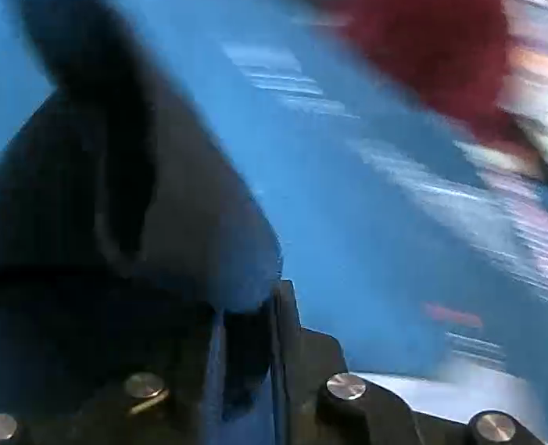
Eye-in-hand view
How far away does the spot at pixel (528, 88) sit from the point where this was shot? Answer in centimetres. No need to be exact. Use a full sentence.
The camera is separated from the spot at pixel (528, 88) by 152 centimetres.
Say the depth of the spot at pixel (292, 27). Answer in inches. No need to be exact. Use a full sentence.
From the viewpoint of this photo, the spot at pixel (292, 27) is 33 inches away.
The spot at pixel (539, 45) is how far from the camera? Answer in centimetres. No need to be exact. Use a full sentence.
Seen from the camera, the spot at pixel (539, 45) lies at a depth of 148 centimetres.
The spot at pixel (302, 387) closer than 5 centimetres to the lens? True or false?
False
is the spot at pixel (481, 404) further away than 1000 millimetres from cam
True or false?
False
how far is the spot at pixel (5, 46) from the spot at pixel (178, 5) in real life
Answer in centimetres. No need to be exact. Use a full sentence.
The Euclidean distance from the spot at pixel (178, 5) to the spot at pixel (5, 46) measures 30 centimetres.
